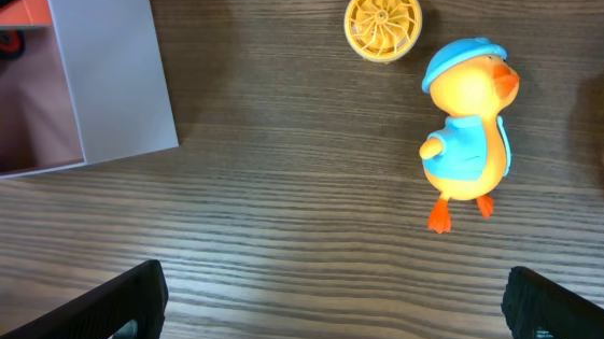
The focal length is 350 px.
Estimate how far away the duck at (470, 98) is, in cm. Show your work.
Real span: about 10.1 cm
Edges: (465, 200), (473, 38)
Span in the image = sqrt((473 - 465)^2 + (200 - 38)^2) = 162 px
Depth = focal length * real span / span in the image = 350 * 10.1 / 162 = 21.8 cm
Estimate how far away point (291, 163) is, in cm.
28.0
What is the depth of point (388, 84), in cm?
26.1
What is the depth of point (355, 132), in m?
0.269
